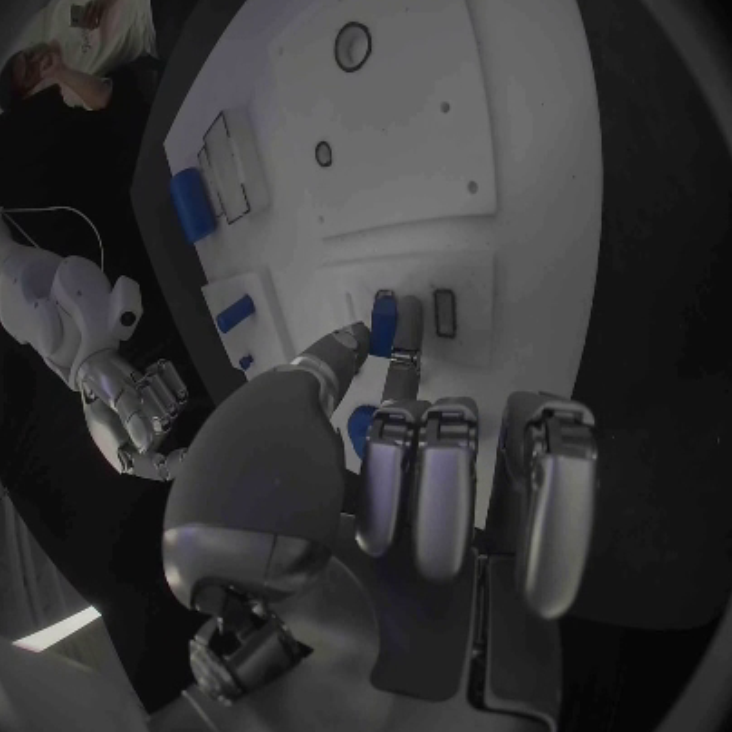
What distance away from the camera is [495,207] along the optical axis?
3.47 inches

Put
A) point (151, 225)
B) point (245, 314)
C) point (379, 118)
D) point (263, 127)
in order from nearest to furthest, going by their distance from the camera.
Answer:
point (379, 118) < point (263, 127) < point (245, 314) < point (151, 225)

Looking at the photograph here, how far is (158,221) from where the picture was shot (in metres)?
0.297

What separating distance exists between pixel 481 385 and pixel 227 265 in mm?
250

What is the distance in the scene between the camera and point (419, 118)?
0.085 m

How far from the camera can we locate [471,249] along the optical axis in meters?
0.108

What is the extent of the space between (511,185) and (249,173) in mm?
159

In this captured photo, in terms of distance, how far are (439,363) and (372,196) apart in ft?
0.282

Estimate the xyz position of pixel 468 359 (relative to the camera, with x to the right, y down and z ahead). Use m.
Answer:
(0.056, -0.003, 0.128)

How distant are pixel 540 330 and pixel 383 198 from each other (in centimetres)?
9.4

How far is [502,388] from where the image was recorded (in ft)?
0.430

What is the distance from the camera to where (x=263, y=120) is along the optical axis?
126 mm

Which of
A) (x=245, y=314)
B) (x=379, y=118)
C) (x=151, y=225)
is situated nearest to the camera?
(x=379, y=118)

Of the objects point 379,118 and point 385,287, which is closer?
point 379,118

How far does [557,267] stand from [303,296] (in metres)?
0.167

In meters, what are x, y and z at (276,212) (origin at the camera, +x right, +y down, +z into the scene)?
(-0.065, -0.091, 0.161)

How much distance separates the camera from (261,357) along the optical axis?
0.248 meters

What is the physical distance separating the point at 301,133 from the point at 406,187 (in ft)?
0.223

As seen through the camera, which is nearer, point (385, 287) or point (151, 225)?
point (385, 287)

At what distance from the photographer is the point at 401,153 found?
0.317 feet

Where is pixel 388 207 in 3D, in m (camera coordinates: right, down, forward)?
(0.012, -0.063, 0.112)

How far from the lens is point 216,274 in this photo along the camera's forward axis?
24.7 cm

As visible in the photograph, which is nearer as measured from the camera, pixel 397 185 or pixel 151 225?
pixel 397 185
